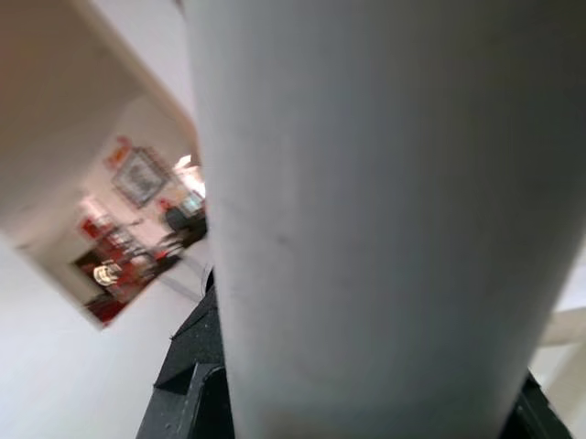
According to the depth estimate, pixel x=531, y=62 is 4.2 cm from the camera.
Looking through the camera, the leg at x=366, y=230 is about 4.8 cm away.
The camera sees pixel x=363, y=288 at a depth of 5.1 cm.
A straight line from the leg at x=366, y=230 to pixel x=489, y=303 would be 2.2 cm long.
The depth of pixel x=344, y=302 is 5.2 cm.
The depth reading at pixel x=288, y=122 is 4.6 cm.
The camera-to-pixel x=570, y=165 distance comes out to 4.7 cm.
